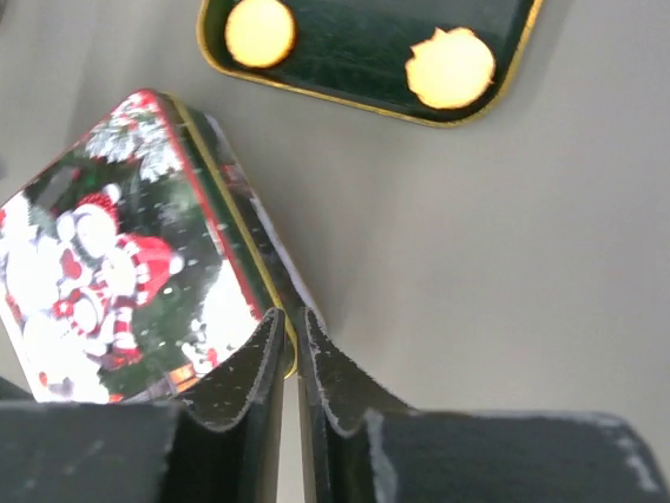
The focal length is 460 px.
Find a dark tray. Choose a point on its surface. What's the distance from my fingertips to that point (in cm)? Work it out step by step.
Where the fingertips would meet: pixel (290, 317), depth ~ 14.9 cm
Dark tray: pixel (361, 17), depth ~ 26.4 cm
Ahead = object depth - fingertip depth = 26.4 - 14.9 = 11.5 cm
Right of the fingertips ~ 3.8 cm
Down from the fingertips ~ -15.6 cm
Total distance = sqrt(ahead**2 + right**2 + down**2) = sqrt(11.5**2 + 3.8**2 + (-15.6)**2) = 19.7 cm
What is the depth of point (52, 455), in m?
0.031
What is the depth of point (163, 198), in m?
0.237
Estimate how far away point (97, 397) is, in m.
0.259
